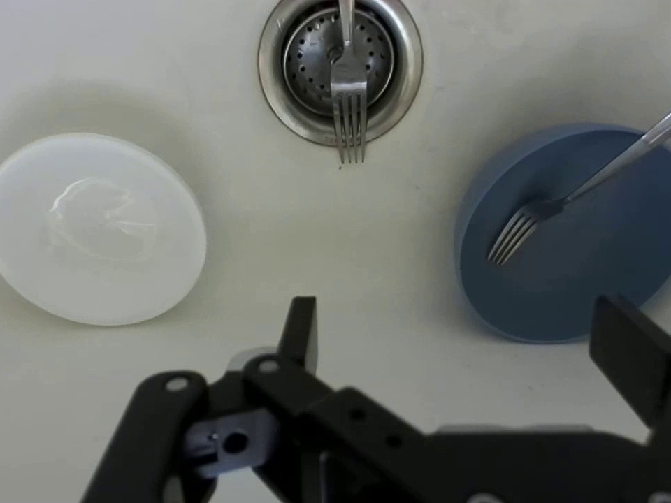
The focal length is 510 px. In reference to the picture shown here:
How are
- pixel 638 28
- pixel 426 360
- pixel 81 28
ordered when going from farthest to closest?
pixel 426 360 > pixel 638 28 > pixel 81 28

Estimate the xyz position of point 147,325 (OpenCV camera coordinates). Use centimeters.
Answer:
(-14.9, 5.9, 41.4)

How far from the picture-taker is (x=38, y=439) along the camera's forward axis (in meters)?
0.458

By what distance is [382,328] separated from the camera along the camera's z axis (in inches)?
17.73

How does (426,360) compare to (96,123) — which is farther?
(426,360)

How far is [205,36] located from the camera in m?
0.338

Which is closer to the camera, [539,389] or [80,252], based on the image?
[80,252]

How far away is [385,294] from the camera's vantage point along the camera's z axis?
440mm

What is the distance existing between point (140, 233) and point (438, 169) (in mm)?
227

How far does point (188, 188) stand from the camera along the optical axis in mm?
352

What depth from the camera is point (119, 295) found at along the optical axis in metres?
0.383

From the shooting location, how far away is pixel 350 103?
0.374 metres

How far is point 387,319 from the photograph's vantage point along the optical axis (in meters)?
0.448

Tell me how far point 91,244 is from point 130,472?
0.311 meters

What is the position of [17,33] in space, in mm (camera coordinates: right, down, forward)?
(-193, -133, 323)

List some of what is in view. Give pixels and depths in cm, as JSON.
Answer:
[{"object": "drain", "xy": [309, 78], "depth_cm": 36.1}, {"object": "sink", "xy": [342, 265], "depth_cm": 42.8}, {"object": "fork", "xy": [668, 127], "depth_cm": 31.1}, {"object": "blue bowl", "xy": [595, 245], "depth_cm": 40.6}, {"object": "white dish", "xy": [95, 230], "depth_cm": 35.8}]

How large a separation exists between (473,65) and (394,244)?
15.1 centimetres

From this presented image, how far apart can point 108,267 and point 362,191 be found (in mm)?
194
